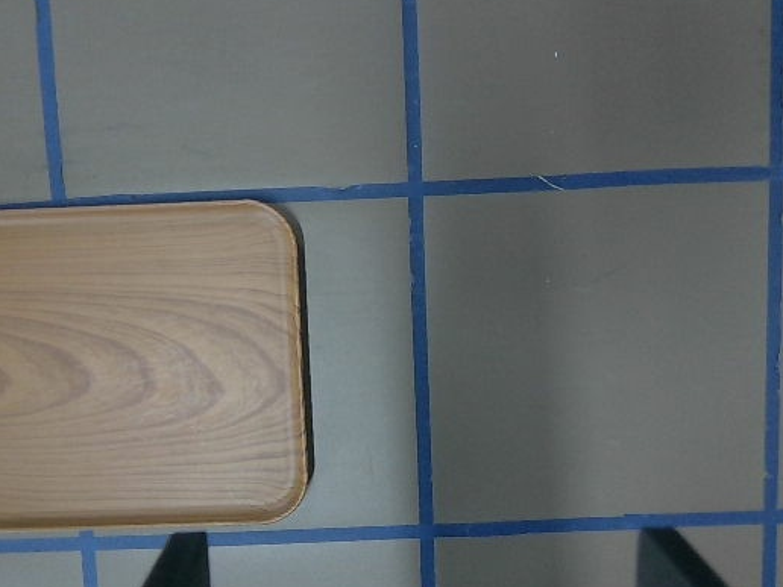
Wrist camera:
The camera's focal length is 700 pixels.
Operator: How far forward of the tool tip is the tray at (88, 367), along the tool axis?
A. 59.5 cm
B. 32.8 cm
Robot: B
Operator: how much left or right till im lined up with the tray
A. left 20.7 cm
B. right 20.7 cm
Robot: A
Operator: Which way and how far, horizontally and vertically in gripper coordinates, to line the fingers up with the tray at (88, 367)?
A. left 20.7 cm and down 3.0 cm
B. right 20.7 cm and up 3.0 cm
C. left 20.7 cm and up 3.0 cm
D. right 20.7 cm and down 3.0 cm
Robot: A
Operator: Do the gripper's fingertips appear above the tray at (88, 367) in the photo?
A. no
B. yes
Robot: A
